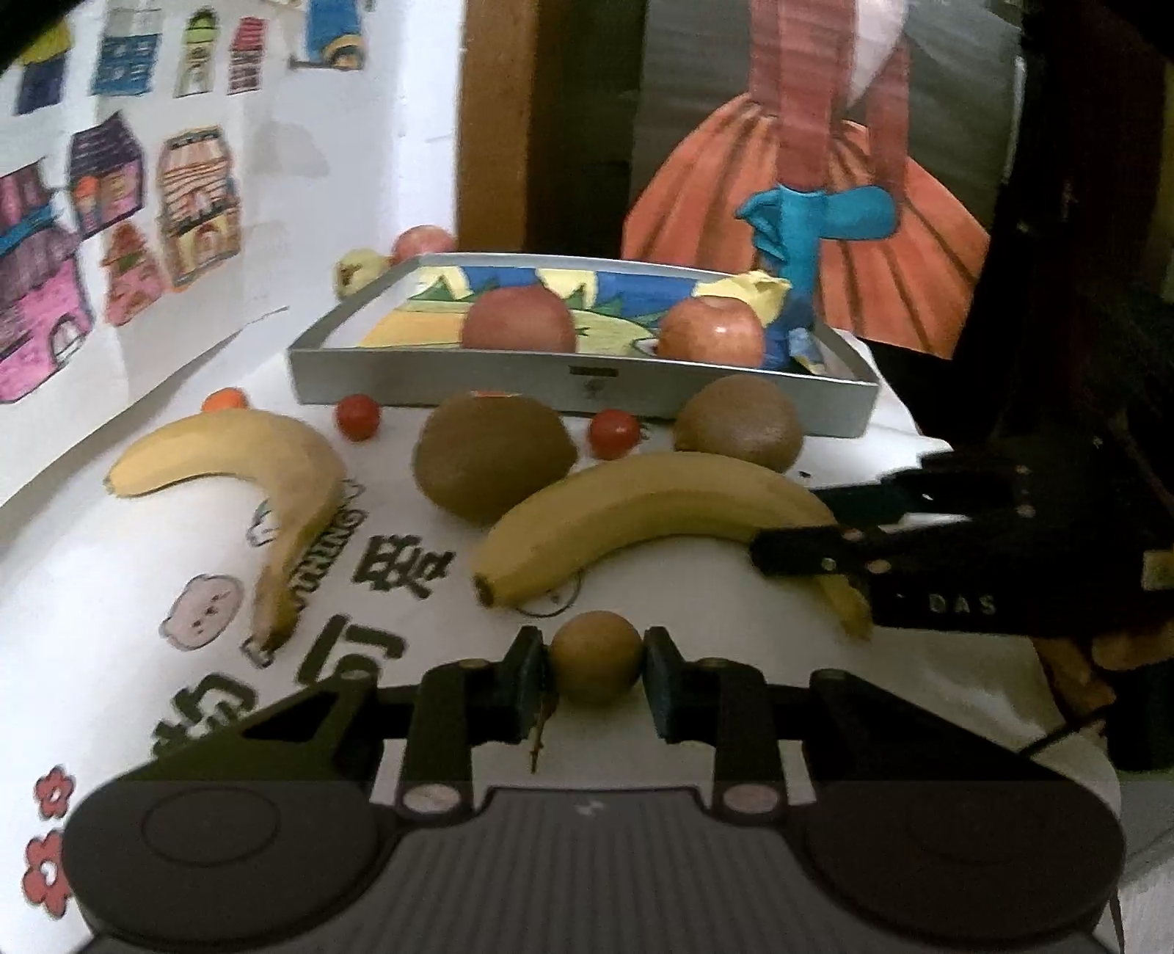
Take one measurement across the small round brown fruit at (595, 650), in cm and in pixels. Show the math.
True size ≈ 2.6 cm
Opposite edges: (584, 704), (604, 611)
Apparent size = √((604 − 584)² + (704 − 611)²) = 95 px
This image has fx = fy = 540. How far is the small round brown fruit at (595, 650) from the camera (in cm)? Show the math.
Distance = focal length × true size ÷ apparent size = 540 × 2.6 ÷ 95 = 14.8 cm
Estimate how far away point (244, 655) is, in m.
0.158
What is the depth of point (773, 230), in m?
0.700
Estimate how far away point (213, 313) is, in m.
0.284
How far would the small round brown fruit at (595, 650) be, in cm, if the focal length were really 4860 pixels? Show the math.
Distance = focal length × true size ÷ apparent size = 4860 × 2.6 ÷ 95 = 133.0 cm
